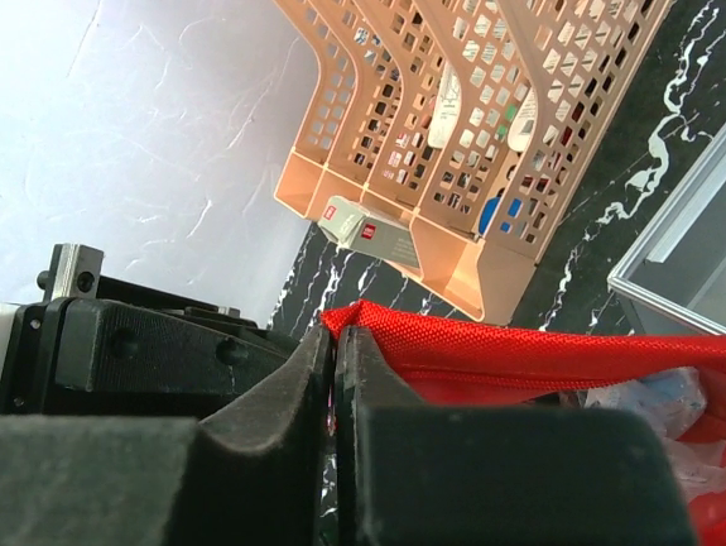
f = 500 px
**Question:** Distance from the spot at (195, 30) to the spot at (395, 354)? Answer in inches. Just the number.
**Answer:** 21.3

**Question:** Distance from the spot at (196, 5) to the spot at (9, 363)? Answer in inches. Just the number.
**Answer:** 21.1

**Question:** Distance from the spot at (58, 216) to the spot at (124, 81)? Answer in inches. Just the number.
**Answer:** 6.8

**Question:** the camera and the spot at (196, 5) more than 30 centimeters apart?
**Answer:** yes

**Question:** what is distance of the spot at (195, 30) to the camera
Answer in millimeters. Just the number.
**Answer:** 555

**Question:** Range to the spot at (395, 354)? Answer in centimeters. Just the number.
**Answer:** 14.6

